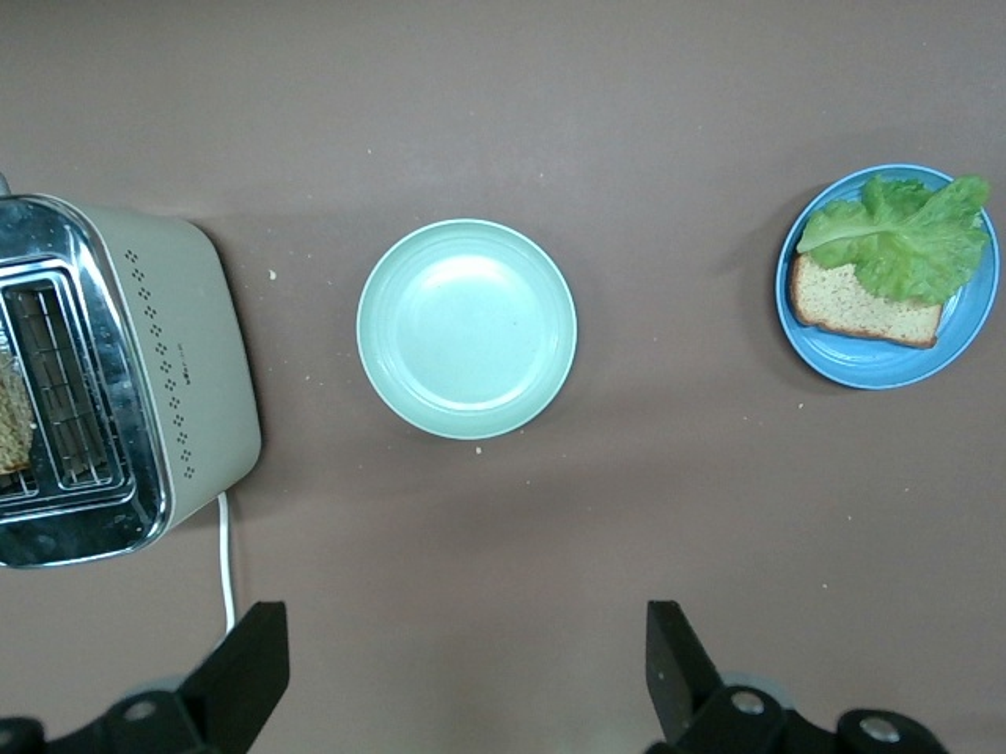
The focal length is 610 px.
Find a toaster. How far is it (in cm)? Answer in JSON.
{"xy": [120, 336], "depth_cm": 39.4}
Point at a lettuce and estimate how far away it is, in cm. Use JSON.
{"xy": [914, 239], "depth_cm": 51.8}
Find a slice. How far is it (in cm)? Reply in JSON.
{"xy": [829, 299], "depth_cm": 54.5}
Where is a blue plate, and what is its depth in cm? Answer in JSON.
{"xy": [857, 362], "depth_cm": 56.3}
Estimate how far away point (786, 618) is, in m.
0.619
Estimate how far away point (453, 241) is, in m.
0.541
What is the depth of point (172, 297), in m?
0.452
